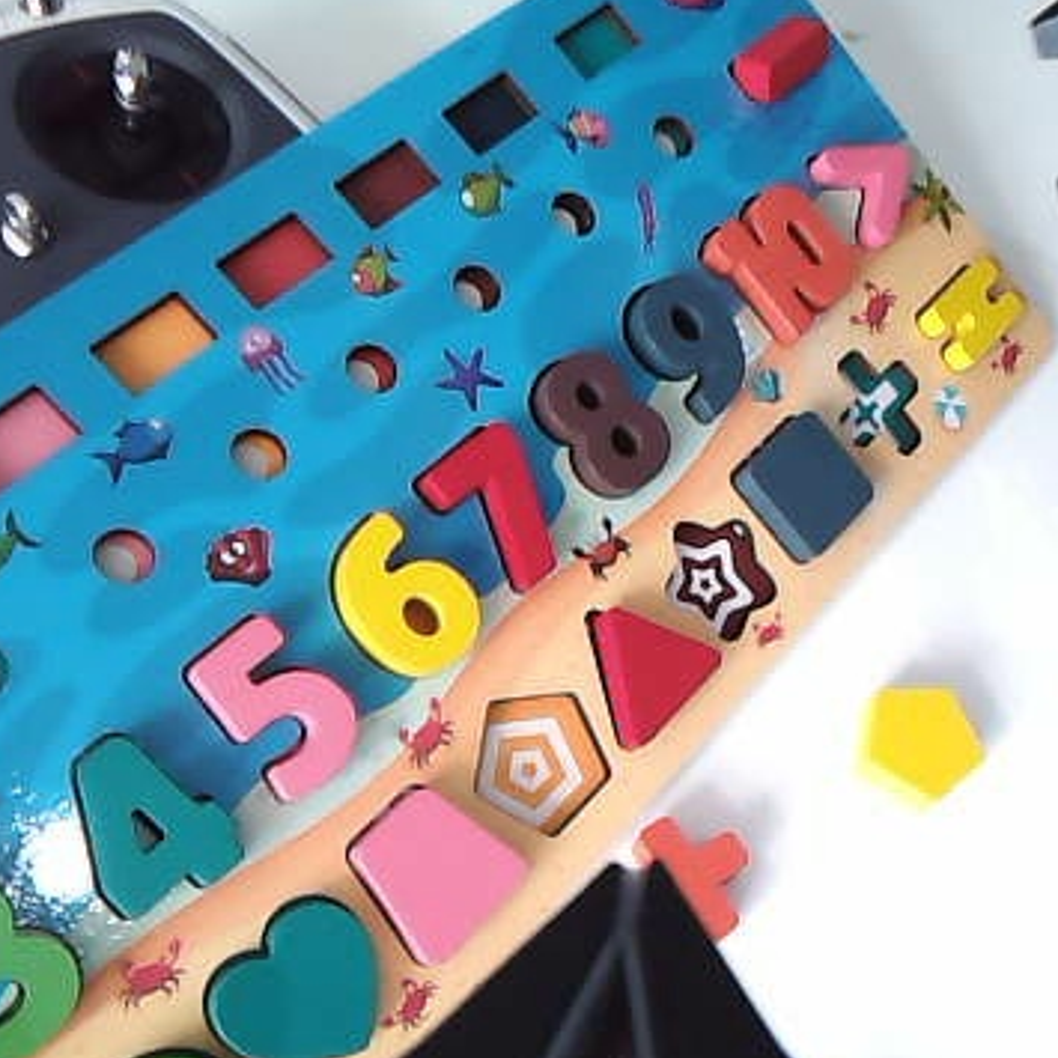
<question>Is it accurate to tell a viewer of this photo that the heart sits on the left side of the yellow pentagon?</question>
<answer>yes</answer>
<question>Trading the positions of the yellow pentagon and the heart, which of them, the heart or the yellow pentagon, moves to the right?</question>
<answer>the heart</answer>
